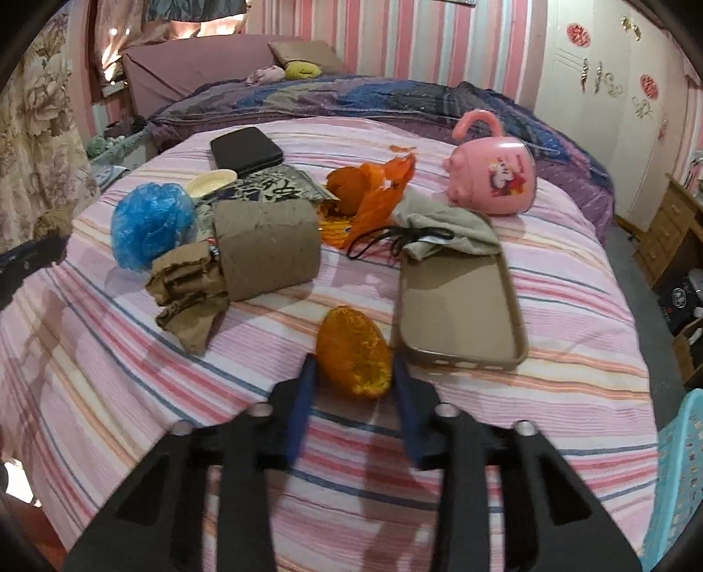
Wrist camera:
Input: Which one is less deep in the scene, the tan phone case located at (456, 307) or pixel (157, 270)?
Output: pixel (157, 270)
Input: Which is the far one, the orange wrapper located at (378, 193) or the orange peel located at (354, 346)?
Output: the orange wrapper
Input: Give me the difference in range between the pink piggy mug located at (491, 175) and the grey pouch located at (438, 221), the first being farther. [centimeters]
Output: 2.8 cm
Input: Give the depth of the blue plastic bag located at (150, 225) relative to the camera. [centimeters]
Output: 14.6 cm
Input: Give an estimate of the distance between the blue plastic bag located at (150, 225) and the pink piggy mug located at (491, 175). [centimeters]
Output: 26.7 cm
Input: Depth of pixel (378, 199) from the viewer in centimeters?
Output: 15.5 cm
